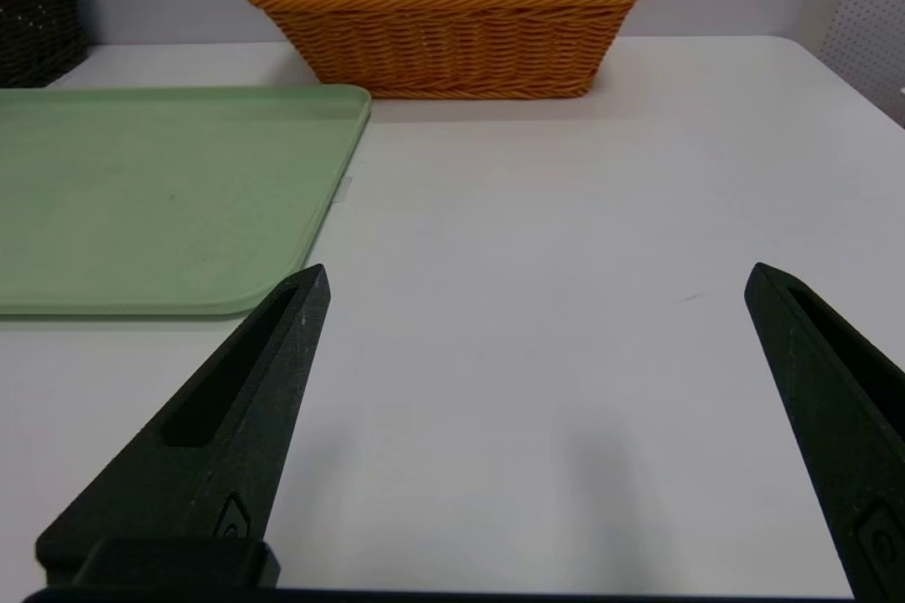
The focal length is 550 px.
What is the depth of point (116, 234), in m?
0.311
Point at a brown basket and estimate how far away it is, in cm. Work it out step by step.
Position in the image: (419, 48)
Edge pixels: (297, 49), (607, 49)
Size in the image = 607 − 297 = 310 px
Actual size ≈ 24.1 cm
Depth = focal length × actual size ÷ size in the image = 550 × 24.1 ÷ 310 = 42.8 cm
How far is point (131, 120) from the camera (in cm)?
43.4
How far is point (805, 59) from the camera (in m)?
0.532
